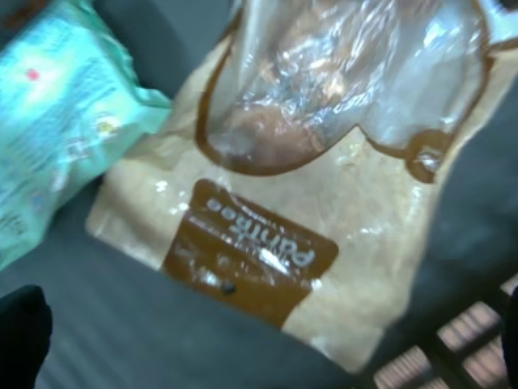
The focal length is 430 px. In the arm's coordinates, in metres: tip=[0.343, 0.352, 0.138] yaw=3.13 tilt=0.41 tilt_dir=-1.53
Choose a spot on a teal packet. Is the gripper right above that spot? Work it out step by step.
Teal packet: at (43, 119)
Spot straight below the gripper: (261, 222)
Error right in the image ≈ -0.095 m
Error up in the image ≈ 0.047 m
Image right, in the arm's axes = (cos(yaw), sin(yaw)) = (cos(3.13), sin(3.13)) = (-1.000, 0.012)
Image up, in the arm's axes = (-sin(yaw), cos(yaw)) = (-0.012, -1.000)
Move = error right × image right + error up × image up = -0.095 × (-1.000, 0.012) + 0.047 × (-0.012, -1.000) = (0.094, -0.048) m
Target = tip + move = (0.343, 0.352) + (0.094, -0.048) = (0.437, 0.304) m
Distance to move = √(0.094² + (-0.048)²) = 0.106 m
Lined up (within 0.02 m)? 0.106 ≥ 0.02, so no
